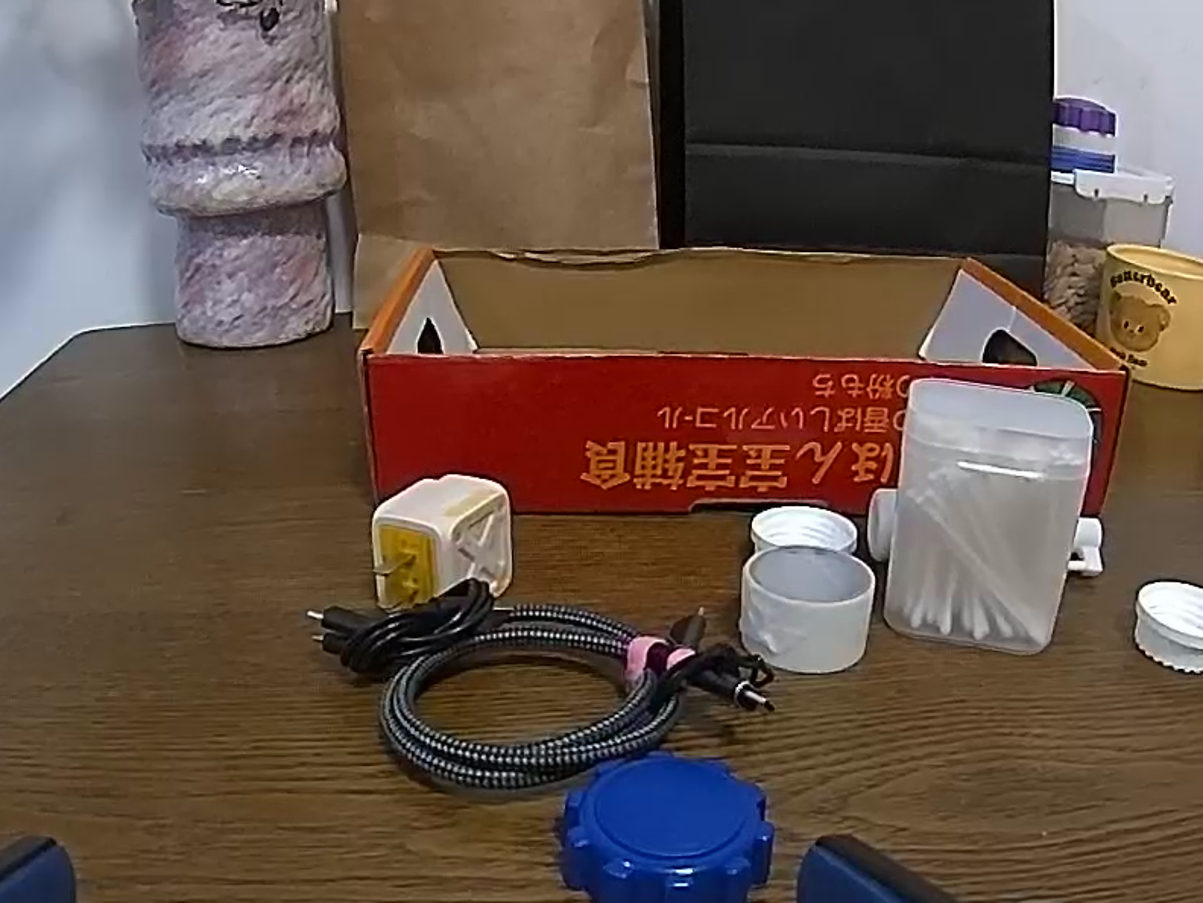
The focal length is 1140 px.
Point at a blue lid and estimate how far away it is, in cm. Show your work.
Location: (669, 838)
Endpoints: (559, 827), (771, 857)
Size in pixels = sqrt((771 - 559)**2 + (857 - 827)**2) = 214 px
True size ~ 5.3 cm
Distance from the camera = focal length * true size / size in pixels = 1140 * 5.3 / 214 = 28.2 cm
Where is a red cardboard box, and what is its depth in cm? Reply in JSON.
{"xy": [659, 377], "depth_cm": 43.8}
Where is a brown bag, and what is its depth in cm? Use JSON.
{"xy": [491, 63], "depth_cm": 69.2}
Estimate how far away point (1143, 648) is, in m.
0.35
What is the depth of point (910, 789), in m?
0.30
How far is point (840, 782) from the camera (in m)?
0.31
